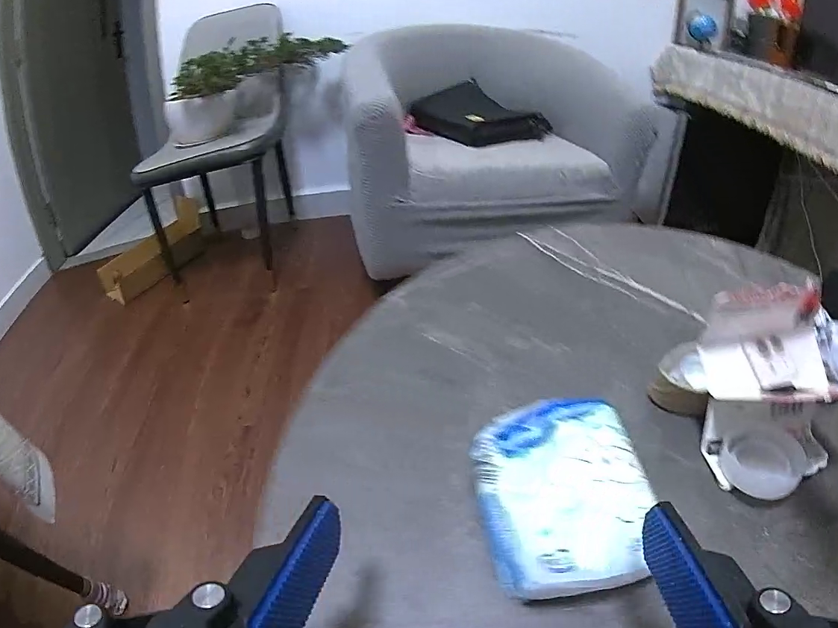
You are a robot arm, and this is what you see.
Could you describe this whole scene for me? A gripper with two blue-padded fingers reaches over a round grey table holding a blue-and-white plastic packet and, to the right, a small cluster of mostly white items. Behind it, a light grey armchair has a black item on its seat, and a dark chair beside it holds a leafy plant in a white pot. The floor is reddish-brown wood, and a door stands at the left.
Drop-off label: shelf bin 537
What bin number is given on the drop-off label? Bin 537
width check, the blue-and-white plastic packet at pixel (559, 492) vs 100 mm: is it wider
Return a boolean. False
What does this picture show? It shows a gripper over a blue-and-white packet on a grey table in a room with an armchair and a potted plant on a chair.
